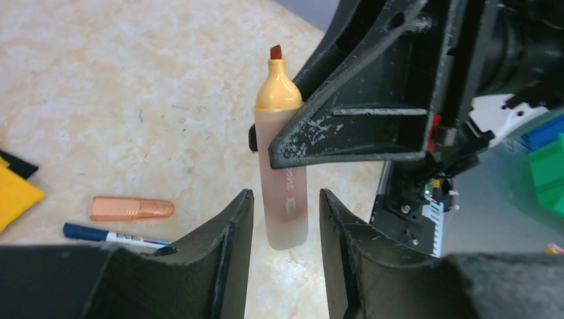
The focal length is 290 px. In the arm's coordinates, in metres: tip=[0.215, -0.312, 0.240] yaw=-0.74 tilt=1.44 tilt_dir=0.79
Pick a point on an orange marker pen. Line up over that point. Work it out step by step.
Orange marker pen: pixel (279, 104)
Spot straight below the gripper: (286, 196)
Offset right in the picture ≈ -0.017 m
Offset up in the picture ≈ 0.023 m
Picture right, in the arm's axes = (cos(yaw), sin(yaw)) = (cos(-0.74), sin(-0.74)) = (0.738, -0.674)
Picture up, in the arm's axes = (-sin(yaw), cos(yaw)) = (0.674, 0.738)
Move = offset right * picture right + offset up * picture up = -0.017 * (0.738, -0.674) + 0.023 * (0.674, 0.738) = (0.003, 0.028) m
Target = tip + move = (0.215, -0.312) + (0.003, 0.028) = (0.218, -0.284) m
Length of the move = sqrt(0.003^2 + 0.028^2) = 0.028 m
Lined up before the move (within 0.02 m)? 0.028 >= 0.02, so no
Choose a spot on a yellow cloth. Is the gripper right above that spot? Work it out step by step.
Yellow cloth: pixel (20, 195)
Spot straight below the gripper: (286, 196)
Offset right in the picture ≈ -0.212 m
Offset up in the picture ≈ 0.056 m
Picture right, in the arm's axes = (cos(yaw), sin(yaw)) = (cos(-0.74), sin(-0.74)) = (0.738, -0.674)
Picture up, in the arm's axes = (-sin(yaw), cos(yaw)) = (0.674, 0.738)
Move = offset right * picture right + offset up * picture up = -0.212 * (0.738, -0.674) + 0.056 * (0.674, 0.738) = (-0.119, 0.184) m
Target = tip + move = (0.215, -0.312) + (-0.119, 0.184) = (0.096, -0.128) m
Length of the move = sqrt((-0.119)^2 + 0.184^2) = 0.219 m
Lined up (within 0.02 m)? 0.219 >= 0.02, so no
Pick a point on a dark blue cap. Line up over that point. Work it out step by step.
Dark blue cap: pixel (77, 232)
Spot straight below the gripper: (286, 196)
Offset right in the picture ≈ -0.158 m
Offset up in the picture ≈ 0.029 m, after correcting for the viewing angle (in raw pixels, the point is below the landing spot)
Picture right, in the arm's axes = (cos(yaw), sin(yaw)) = (cos(-0.74), sin(-0.74)) = (0.738, -0.674)
Picture up, in the arm's axes = (-sin(yaw), cos(yaw)) = (0.674, 0.738)
Move = offset right * picture right + offset up * picture up = -0.158 * (0.738, -0.674) + 0.029 * (0.674, 0.738) = (-0.097, 0.128) m
Target = tip + move = (0.215, -0.312) + (-0.097, 0.128) = (0.118, -0.184) m
Length of the move = sqrt((-0.097)^2 + 0.128^2) = 0.161 m
Lined up before the move (within 0.02 m)? 0.161 >= 0.02, so no
